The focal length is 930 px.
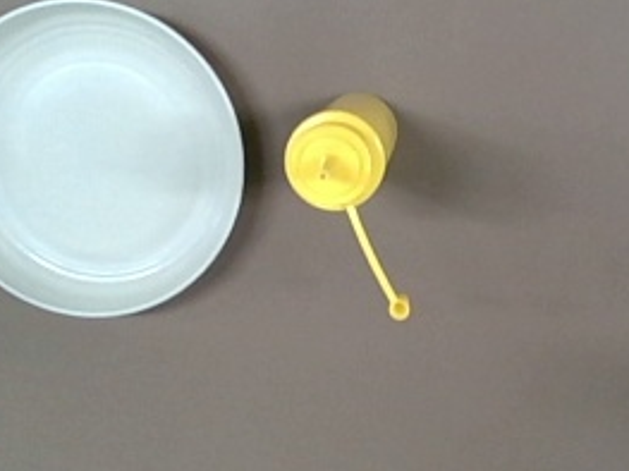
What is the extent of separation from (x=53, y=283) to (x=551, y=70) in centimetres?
34.1

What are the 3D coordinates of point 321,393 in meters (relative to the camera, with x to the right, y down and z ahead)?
(0.006, 0.103, 0.619)

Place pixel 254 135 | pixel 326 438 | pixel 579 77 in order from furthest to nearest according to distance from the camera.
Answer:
pixel 326 438 → pixel 254 135 → pixel 579 77

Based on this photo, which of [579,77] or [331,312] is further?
[331,312]

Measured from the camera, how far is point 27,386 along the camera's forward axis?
2.127ft

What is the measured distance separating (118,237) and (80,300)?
0.150 feet

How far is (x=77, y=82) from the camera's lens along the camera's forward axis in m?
0.586

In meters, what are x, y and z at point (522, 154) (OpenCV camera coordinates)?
(0.129, -0.050, 0.561)

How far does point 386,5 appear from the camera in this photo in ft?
1.812

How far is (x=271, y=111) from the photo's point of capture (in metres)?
0.579

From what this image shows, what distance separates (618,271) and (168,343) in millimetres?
295

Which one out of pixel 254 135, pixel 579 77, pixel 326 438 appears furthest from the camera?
pixel 326 438

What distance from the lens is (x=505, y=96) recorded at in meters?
0.554

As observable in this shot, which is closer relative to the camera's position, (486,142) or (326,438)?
(486,142)

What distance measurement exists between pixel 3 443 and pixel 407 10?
401 mm

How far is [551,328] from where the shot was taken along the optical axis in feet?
1.921

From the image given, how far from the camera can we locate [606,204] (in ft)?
1.840

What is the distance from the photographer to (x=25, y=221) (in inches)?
24.10

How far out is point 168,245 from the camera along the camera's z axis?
0.600 metres

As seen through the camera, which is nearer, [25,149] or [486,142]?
[486,142]

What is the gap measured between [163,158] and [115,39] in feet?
0.259

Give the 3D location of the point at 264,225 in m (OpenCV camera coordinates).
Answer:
(-0.031, -0.007, 0.597)

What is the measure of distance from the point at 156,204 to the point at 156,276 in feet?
0.149
